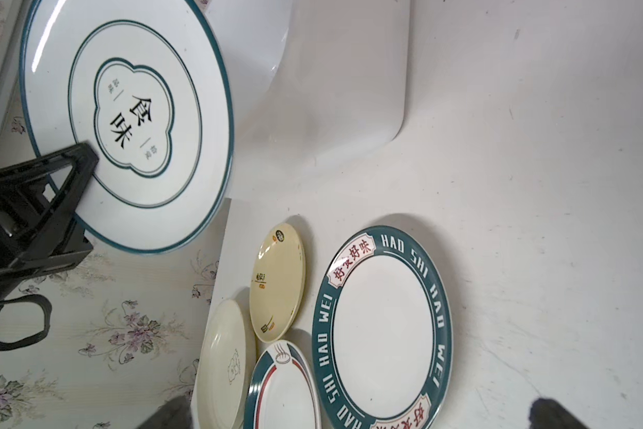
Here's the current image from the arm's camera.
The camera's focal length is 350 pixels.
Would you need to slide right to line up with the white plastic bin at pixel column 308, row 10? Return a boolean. false
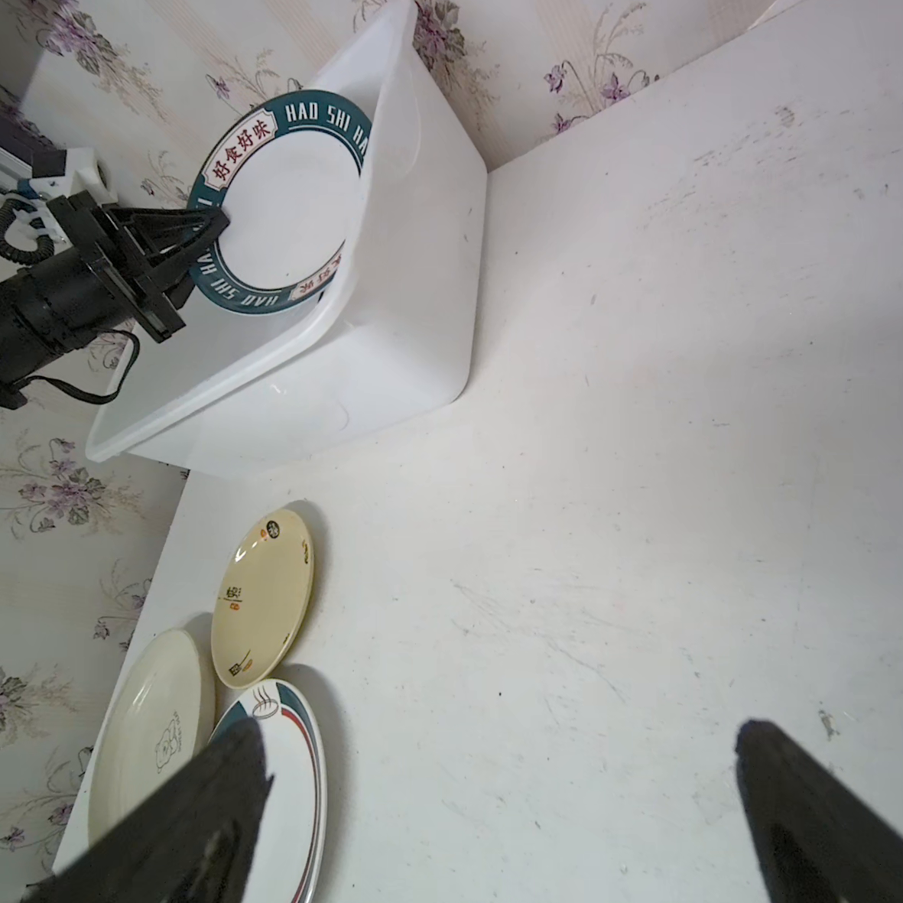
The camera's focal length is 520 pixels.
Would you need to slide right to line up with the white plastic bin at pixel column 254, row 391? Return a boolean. false
